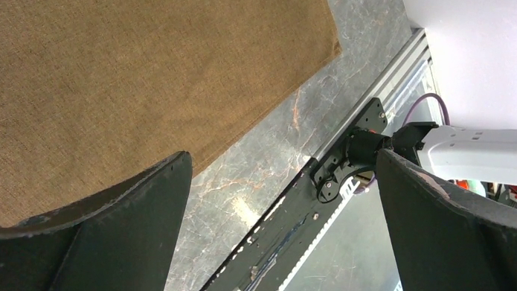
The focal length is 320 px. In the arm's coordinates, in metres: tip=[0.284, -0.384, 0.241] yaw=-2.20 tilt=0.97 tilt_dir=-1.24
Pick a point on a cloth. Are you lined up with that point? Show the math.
Cloth: pixel (142, 49)
Spot straight below the gripper: (137, 109)
Gap right in the image ≈ 0.007 m
Gap up in the image ≈ 0.058 m
Image right, in the arm's axes = (cos(yaw), sin(yaw)) = (cos(-2.20), sin(-2.20)) = (-0.589, -0.808)
Image up, in the arm's axes = (-sin(yaw), cos(yaw)) = (0.808, -0.589)
Move = gap right · image right + gap up · image up = 0.007 · (-0.589, -0.808) + 0.058 · (0.808, -0.589) = (0.043, -0.040) m
New position = tip + move = (0.284, -0.384) + (0.043, -0.040) = (0.327, -0.424) m
Length of the move = √(0.043² + (-0.040)²) = 0.059 m
Lined up (within 0.02 m)? 0.059 ≥ 0.02, so no
